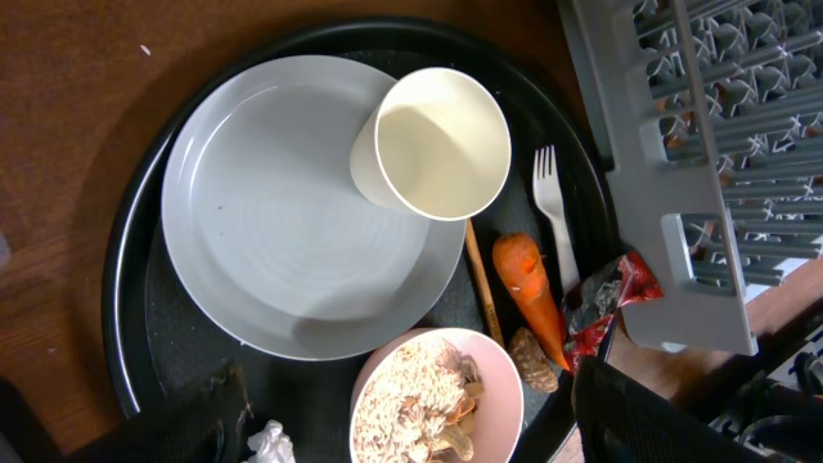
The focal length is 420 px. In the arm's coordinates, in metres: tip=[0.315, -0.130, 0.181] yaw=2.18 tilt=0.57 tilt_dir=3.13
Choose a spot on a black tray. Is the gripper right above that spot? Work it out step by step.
Black tray: pixel (167, 345)
Where the gripper would land: (309, 282)
Error right in the image ≈ -0.081 m
Error up in the image ≈ -0.035 m
Image right, in the arm's axes = (cos(yaw), sin(yaw)) = (cos(2.18), sin(2.18)) = (-0.572, 0.820)
Image up, in the arm's axes = (-sin(yaw), cos(yaw)) = (-0.820, -0.572)
Move = error right · image right + error up · image up = -0.081 · (-0.572, 0.820) + (-0.035) · (-0.820, -0.572) = (0.075, -0.046) m
New position = tip + move = (0.315, -0.130) + (0.075, -0.046) = (0.390, -0.176) m
Length of the move = √(0.075² + (-0.046)²) = 0.088 m
Lined up (within 0.02 m)? 0.088 ≥ 0.02, so no
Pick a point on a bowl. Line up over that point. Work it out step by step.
Bowl: pixel (498, 416)
Where the gripper would land: (309, 282)
Error right in the image ≈ 0.127 m
Error up in the image ≈ -0.094 m
Image right, in the arm's axes = (cos(yaw), sin(yaw)) = (cos(2.18), sin(2.18)) = (-0.572, 0.820)
Image up, in the arm's axes = (-sin(yaw), cos(yaw)) = (-0.820, -0.572)
Move = error right · image right + error up · image up = 0.127 · (-0.572, 0.820) + (-0.094) · (-0.820, -0.572) = (0.004, 0.158) m
New position = tip + move = (0.315, -0.130) + (0.004, 0.158) = (0.319, 0.028) m
Length of the move = √(0.004² + 0.158²) = 0.158 m
Lined up before moving (within 0.02 m)? 0.158 ≥ 0.02, so no
